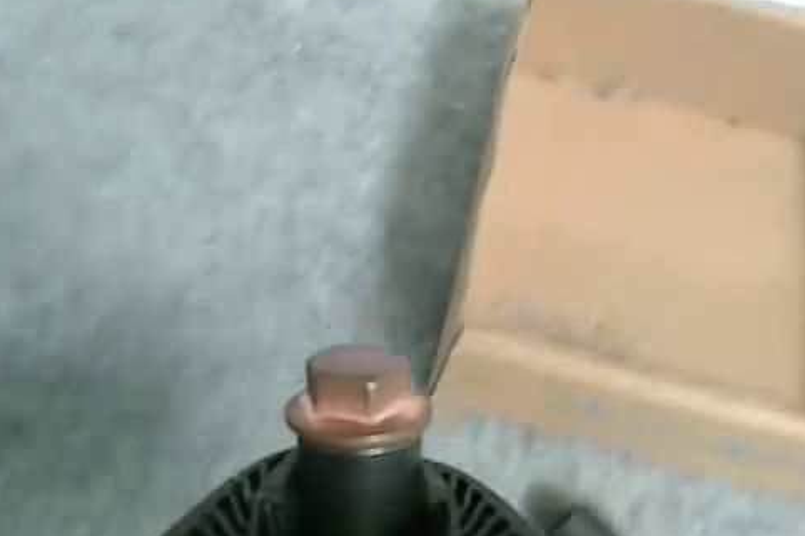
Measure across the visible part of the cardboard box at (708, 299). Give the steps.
Physical size ≈ 16.9 cm
Edges: (669, 465), (777, 13)
Size in pixels = √((777 - 669)² + (465 - 13)²) = 465 px
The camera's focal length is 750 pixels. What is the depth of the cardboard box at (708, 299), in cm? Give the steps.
Depth = focal length · physical size / size in pixels = 750 · 16.9 / 465 = 27.3 cm
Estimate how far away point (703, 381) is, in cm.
26.8
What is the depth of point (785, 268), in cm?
29.3
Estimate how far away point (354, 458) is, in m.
0.11
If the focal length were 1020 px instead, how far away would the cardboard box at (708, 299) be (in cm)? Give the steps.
Depth = focal length · physical size / size in pixels = 1020 · 16.9 / 465 = 37.1 cm
